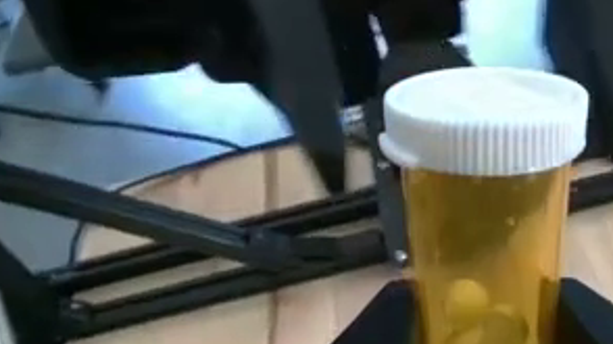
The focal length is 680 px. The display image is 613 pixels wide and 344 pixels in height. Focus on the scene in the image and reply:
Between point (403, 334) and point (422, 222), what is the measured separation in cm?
1.7

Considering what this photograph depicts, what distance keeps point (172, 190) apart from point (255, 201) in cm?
9.7

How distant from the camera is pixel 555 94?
0.295ft

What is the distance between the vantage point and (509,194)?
0.085 metres

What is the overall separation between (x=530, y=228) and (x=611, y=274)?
46.3 cm

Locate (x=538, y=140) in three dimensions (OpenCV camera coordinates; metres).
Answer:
(0.029, -0.004, 0.082)

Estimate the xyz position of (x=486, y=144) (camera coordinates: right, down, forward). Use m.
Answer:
(0.023, -0.003, 0.082)

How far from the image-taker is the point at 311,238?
58.3 cm

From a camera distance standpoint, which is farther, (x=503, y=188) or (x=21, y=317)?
(x=21, y=317)

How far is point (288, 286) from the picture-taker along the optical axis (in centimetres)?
58.5

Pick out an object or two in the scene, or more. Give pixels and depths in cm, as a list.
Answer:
- yellow medicine bottle (478, 297): 9.0 cm

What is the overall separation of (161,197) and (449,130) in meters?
0.648

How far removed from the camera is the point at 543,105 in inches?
3.41

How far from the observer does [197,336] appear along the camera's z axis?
0.579 meters

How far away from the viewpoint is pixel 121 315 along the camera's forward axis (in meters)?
0.604

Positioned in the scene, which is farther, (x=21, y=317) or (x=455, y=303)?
(x=21, y=317)

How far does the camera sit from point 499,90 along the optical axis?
9.2 centimetres
